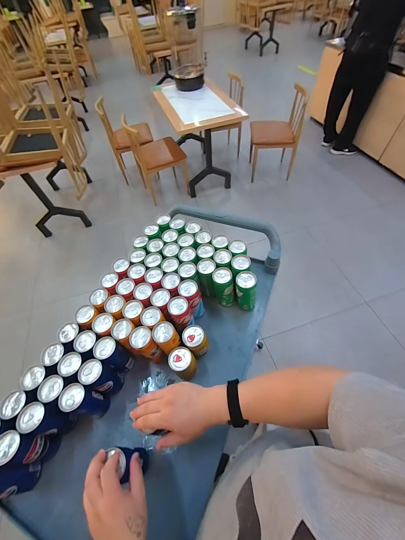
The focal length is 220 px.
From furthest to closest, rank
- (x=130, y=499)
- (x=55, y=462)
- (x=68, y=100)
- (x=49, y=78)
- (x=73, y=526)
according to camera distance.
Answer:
(x=68, y=100)
(x=49, y=78)
(x=55, y=462)
(x=73, y=526)
(x=130, y=499)

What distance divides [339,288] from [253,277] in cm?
165.7

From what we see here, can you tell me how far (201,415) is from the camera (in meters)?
0.406

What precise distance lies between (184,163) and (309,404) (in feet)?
7.446

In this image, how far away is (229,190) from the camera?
8.241 feet

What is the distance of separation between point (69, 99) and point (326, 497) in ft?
9.089

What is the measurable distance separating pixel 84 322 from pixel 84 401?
0.612ft

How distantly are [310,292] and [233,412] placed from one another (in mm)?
1935

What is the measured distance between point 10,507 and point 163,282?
1.876 ft

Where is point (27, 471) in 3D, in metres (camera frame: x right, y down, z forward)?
(-0.372, 0.429, 0.476)

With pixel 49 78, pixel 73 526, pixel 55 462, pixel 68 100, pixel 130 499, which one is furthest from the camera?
pixel 68 100

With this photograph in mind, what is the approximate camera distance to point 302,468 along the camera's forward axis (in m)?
0.264

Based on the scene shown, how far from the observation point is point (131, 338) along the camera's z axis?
1.838 ft

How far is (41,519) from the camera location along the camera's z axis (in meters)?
0.477

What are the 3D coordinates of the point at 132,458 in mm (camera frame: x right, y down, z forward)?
(-131, 352, 418)

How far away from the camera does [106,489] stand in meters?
0.361

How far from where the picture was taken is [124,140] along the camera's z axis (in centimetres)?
245.5

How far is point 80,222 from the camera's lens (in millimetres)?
2174

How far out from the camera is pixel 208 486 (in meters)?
0.482

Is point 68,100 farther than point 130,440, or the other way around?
point 68,100

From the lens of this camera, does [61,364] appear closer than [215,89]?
Yes

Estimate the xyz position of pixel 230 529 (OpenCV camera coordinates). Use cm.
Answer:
(3.6, 33.4, 28.9)

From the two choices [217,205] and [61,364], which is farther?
[217,205]
